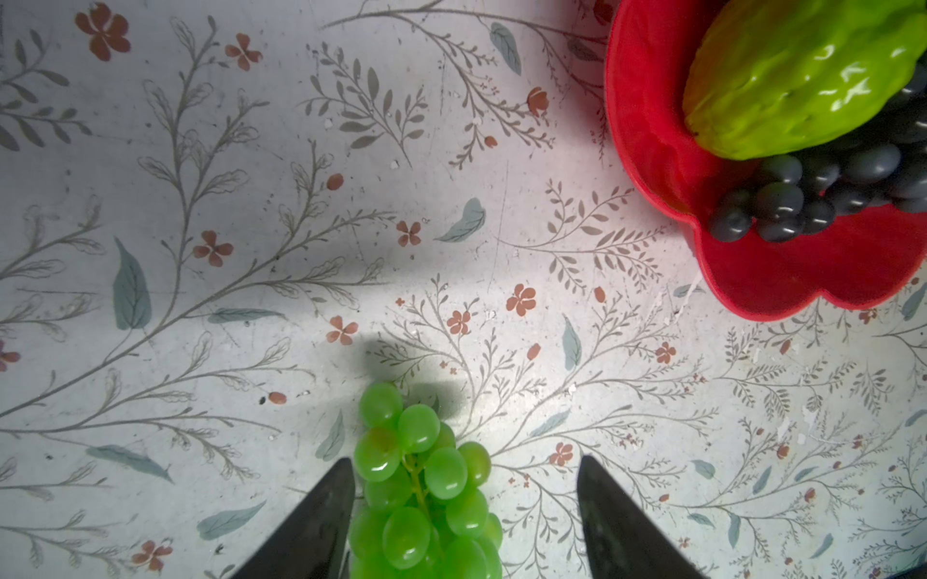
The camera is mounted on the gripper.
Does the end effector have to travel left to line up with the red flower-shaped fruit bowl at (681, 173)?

No.

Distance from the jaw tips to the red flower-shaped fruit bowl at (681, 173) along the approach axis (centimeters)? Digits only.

12.7

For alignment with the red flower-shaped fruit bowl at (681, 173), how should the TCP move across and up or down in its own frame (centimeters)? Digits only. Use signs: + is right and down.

[12.4, -6.0]

